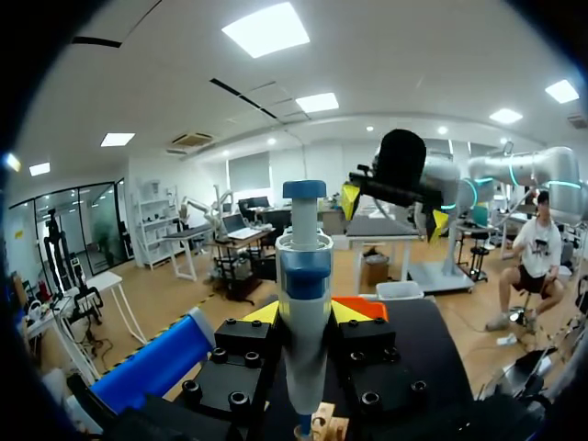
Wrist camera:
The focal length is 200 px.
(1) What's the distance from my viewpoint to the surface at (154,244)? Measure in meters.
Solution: 3.5 m
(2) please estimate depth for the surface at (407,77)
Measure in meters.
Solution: 1.6 m
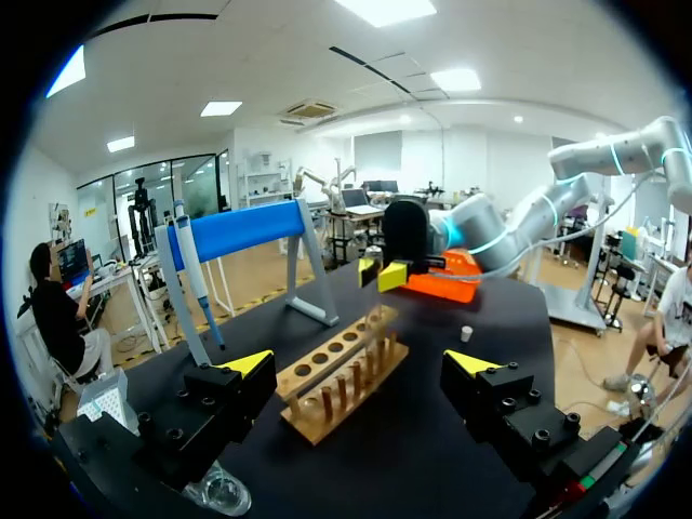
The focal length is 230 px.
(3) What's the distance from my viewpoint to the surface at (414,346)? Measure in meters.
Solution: 0.4 m
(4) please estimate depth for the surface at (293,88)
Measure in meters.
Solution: 2.5 m
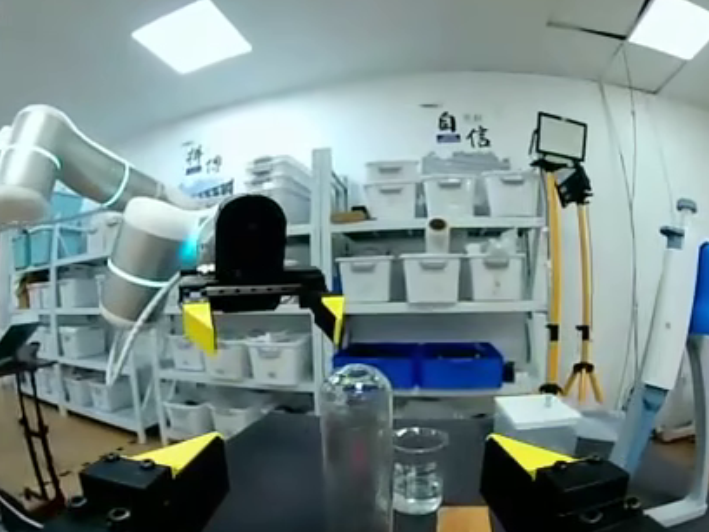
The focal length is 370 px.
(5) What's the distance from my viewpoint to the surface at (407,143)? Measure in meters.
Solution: 2.4 m
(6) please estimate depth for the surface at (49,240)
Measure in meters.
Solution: 2.6 m
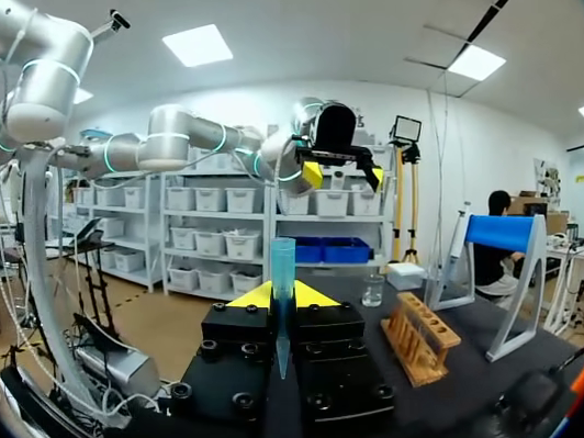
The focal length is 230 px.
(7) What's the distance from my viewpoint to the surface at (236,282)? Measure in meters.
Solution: 2.2 m
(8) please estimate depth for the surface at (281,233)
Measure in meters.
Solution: 2.6 m
